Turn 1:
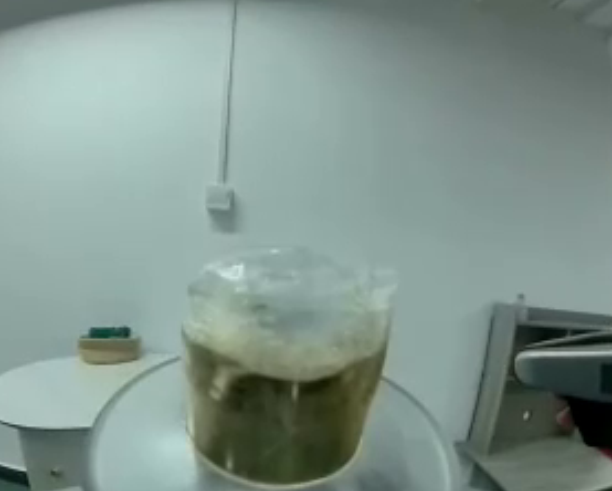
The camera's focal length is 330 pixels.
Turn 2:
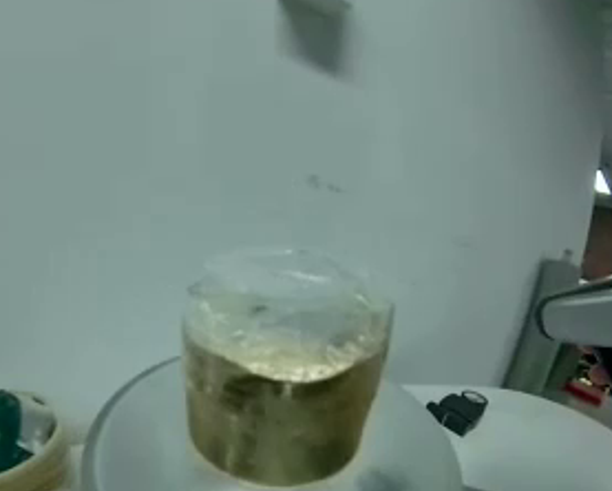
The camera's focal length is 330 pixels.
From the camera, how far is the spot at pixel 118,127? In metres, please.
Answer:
0.29 metres
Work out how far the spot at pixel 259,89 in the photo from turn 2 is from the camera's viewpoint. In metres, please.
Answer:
0.38 metres
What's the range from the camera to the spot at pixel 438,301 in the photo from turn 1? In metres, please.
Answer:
1.28 metres
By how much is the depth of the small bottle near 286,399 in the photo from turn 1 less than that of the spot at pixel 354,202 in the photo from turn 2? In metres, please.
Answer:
0.44 metres
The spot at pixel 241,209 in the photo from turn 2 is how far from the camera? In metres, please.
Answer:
0.39 metres
